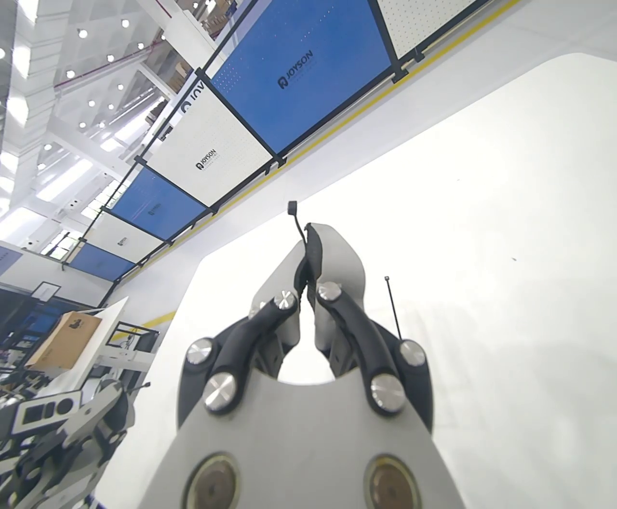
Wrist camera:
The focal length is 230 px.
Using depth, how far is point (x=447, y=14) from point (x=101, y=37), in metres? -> 5.82 metres
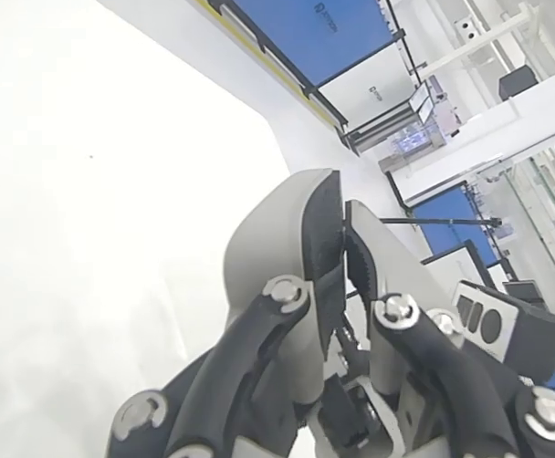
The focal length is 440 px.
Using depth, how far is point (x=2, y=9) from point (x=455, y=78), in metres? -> 4.96 metres
